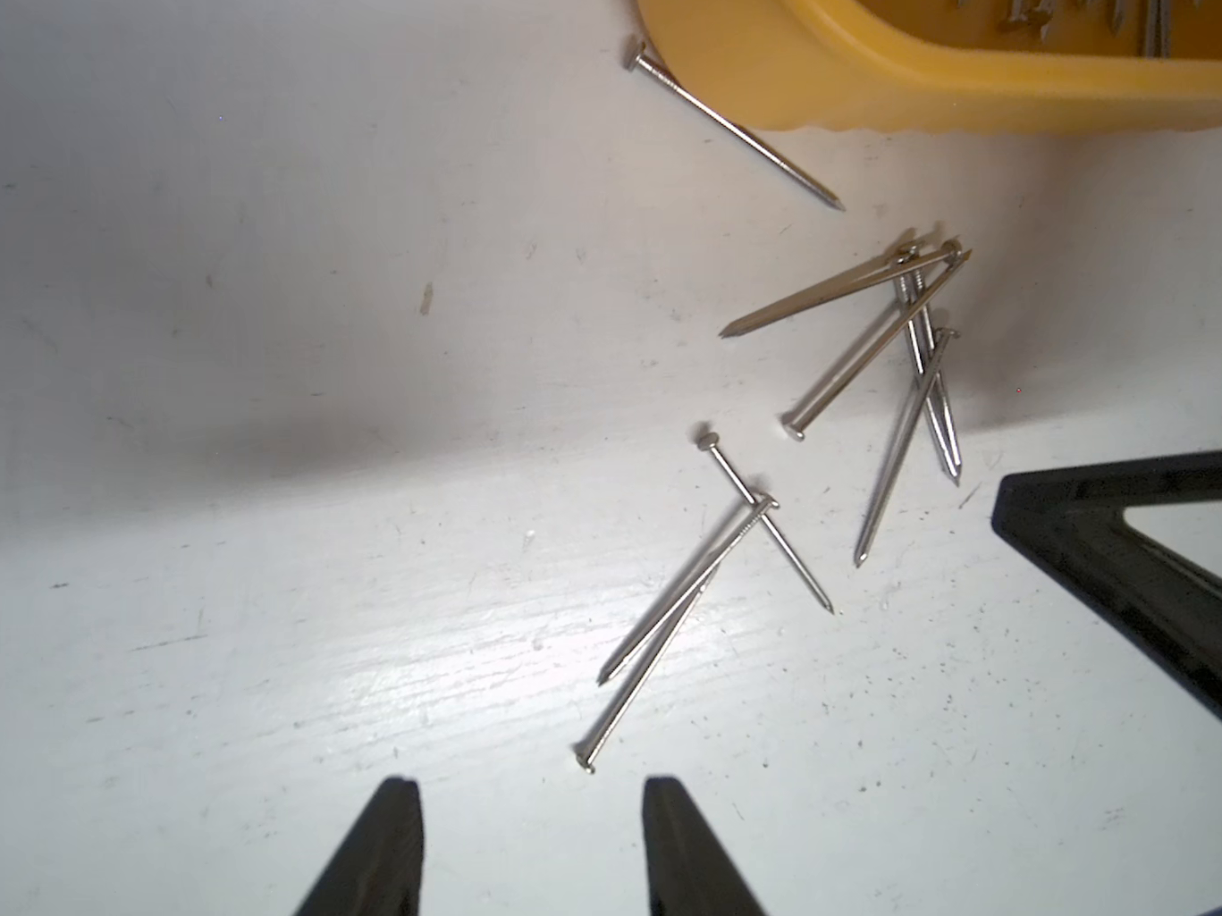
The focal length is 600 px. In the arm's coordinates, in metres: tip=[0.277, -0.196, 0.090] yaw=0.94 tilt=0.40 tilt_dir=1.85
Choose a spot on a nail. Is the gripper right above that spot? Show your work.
Nail: pixel (706, 442)
Going straight down, the gripper lands at: (471, 607)
Offset right in the image ≈ 0.068 m
Offset up in the image ≈ 0.042 m
Image right, in the arm's axes = (cos(yaw), sin(yaw)) = (cos(0.94), sin(0.94)) = (0.590, 0.808)
Image up, in the arm's axes = (-sin(yaw), cos(yaw)) = (-0.808, 0.590)
Move = offset right * image right + offset up * image up = 0.068 * (0.590, 0.808) + 0.042 * (-0.808, 0.590) = (0.006, 0.080) m
Goal = tip + move = (0.277, -0.196) + (0.006, 0.080) = (0.283, -0.116) m
Distance to move = sqrt(0.006^2 + 0.080^2) = 0.080 m
Lined up (within 0.02 m)? 0.080 >= 0.02, so no
